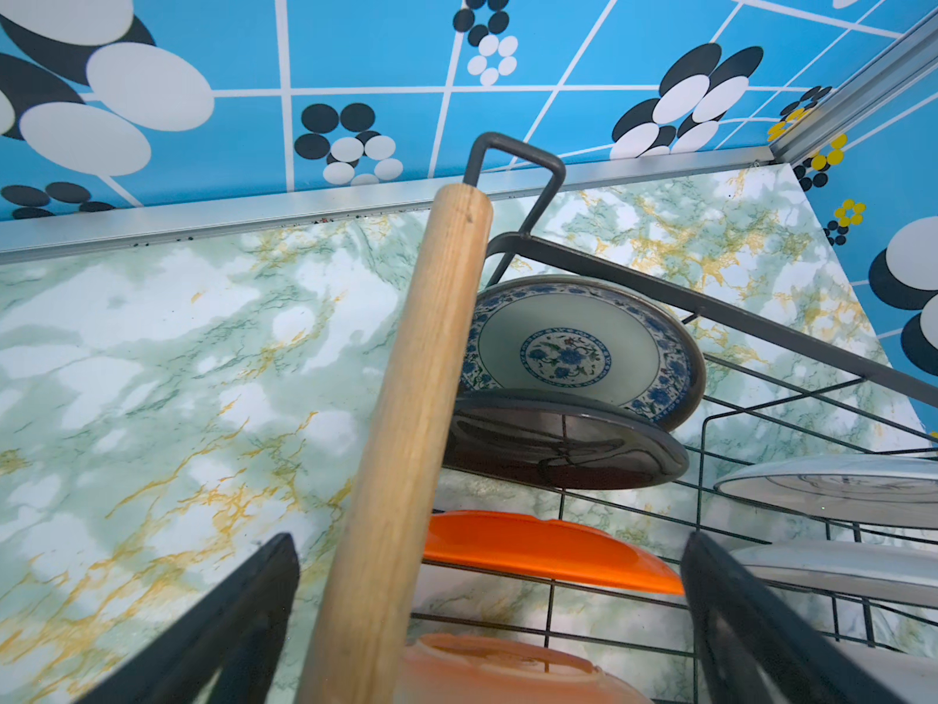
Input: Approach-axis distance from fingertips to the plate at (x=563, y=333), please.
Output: 13.2 centimetres
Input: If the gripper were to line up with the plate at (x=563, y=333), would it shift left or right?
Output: Right
